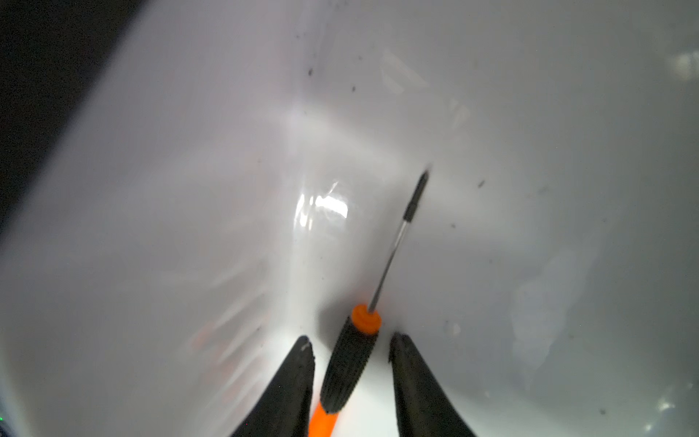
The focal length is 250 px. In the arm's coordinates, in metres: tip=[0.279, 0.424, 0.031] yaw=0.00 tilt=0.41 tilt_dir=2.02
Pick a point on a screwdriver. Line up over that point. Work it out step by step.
Screwdriver: pixel (350, 373)
Spot straight below the gripper: (352, 353)
Offset right in the picture ≈ 0.000 m
Offset up in the picture ≈ -0.008 m
Picture right, in the arm's axes = (cos(yaw), sin(yaw)) = (cos(0.00), sin(0.00)) = (1.000, 0.000)
Picture up, in the arm's axes = (-sin(yaw), cos(yaw)) = (0.000, 1.000)
Move = offset right × picture right + offset up × picture up = 0.000 × (1.000, 0.000) + (-0.008) × (0.000, 1.000) = (0.000, -0.008) m
New position = tip + move = (0.279, 0.424) + (0.000, -0.008) = (0.279, 0.416) m
Distance to move = √(0.000² + (-0.008)²) = 0.008 m
Lined up before the move (within 0.02 m)? 0.008 < 0.02, so yes
